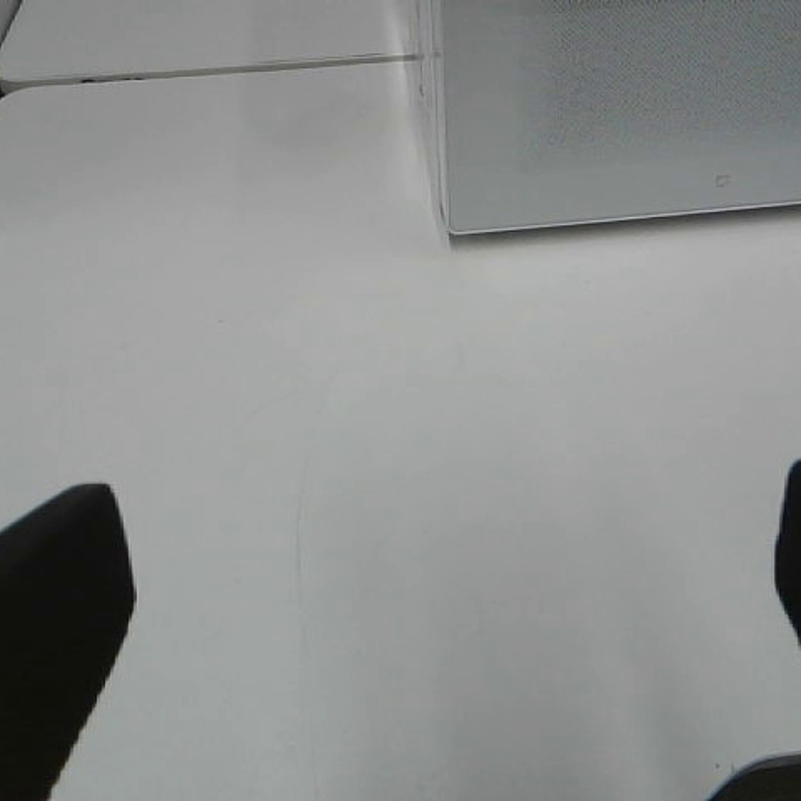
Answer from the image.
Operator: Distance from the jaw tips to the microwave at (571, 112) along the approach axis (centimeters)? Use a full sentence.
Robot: The axial distance from the jaws to the microwave at (571, 112) is 39.5 centimeters.
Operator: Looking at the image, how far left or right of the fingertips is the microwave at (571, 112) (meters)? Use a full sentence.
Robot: The left-right offset of the microwave at (571, 112) with respect to the end effector is 0.072 meters to the right.
